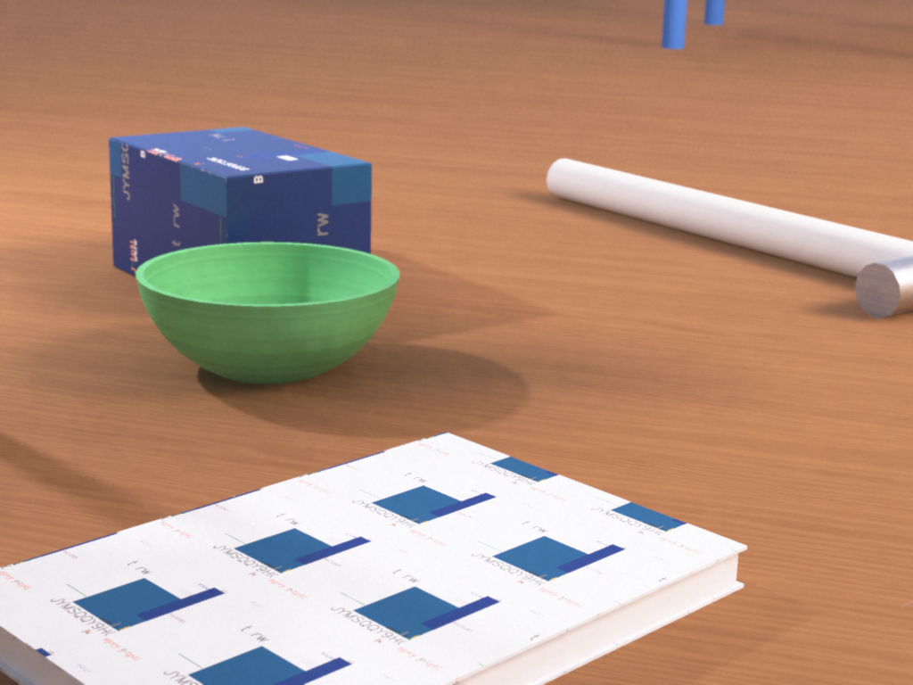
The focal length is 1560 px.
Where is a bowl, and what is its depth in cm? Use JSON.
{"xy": [267, 328], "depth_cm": 59.1}
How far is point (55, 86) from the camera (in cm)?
145.2
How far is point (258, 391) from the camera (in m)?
0.617
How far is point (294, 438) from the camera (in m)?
0.567
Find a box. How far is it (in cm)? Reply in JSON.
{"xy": [232, 193], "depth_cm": 69.4}
